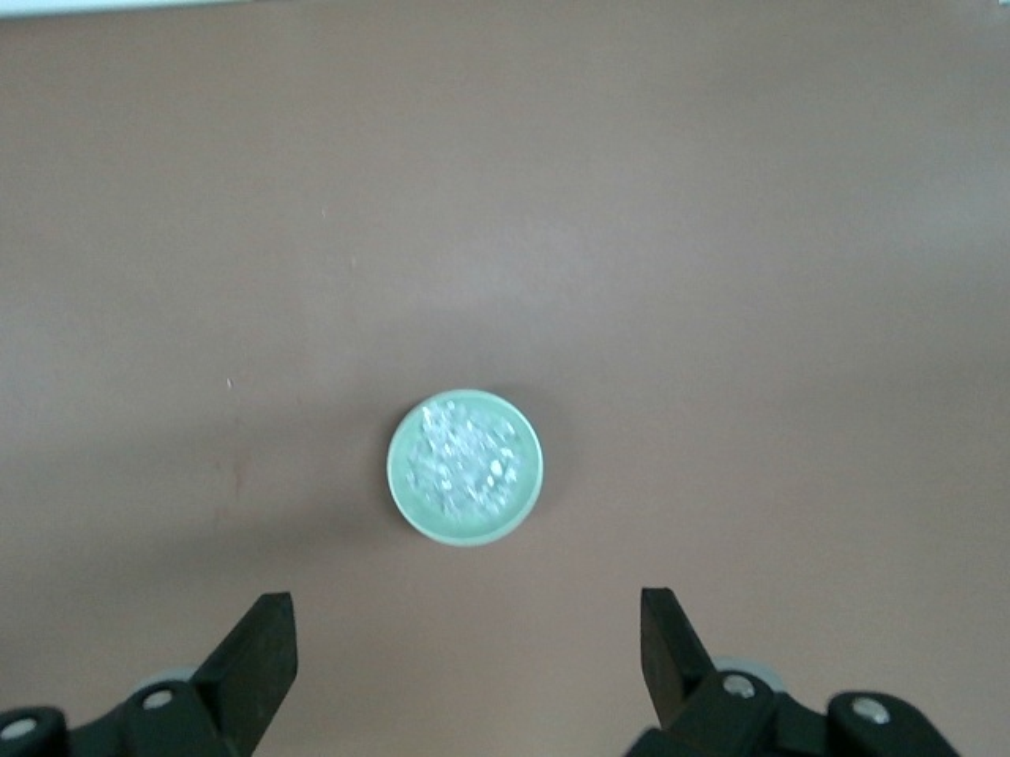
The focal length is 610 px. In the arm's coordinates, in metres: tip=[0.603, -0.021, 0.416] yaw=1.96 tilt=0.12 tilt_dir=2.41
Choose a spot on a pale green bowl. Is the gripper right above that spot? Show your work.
Pale green bowl: pixel (422, 516)
Where the gripper would land: (444, 420)
Gap right in the image ≈ -0.022 m
Gap up in the image ≈ -0.086 m
Image right, in the arm's axes = (cos(yaw), sin(yaw)) = (cos(1.96), sin(1.96)) = (-0.379, 0.925)
Image up, in the arm's axes = (-sin(yaw), cos(yaw)) = (-0.925, -0.379)
Move = gap right · image right + gap up · image up = -0.022 · (-0.379, 0.925) + (-0.086) · (-0.925, -0.379) = (0.088, 0.012) m
Goal = tip + move = (0.603, -0.021) + (0.088, 0.012) = (0.691, -0.009) m
Length of the move = √(0.088² + 0.012²) = 0.089 m
Lined up (within 0.02 m)? 0.089 ≥ 0.02, so no
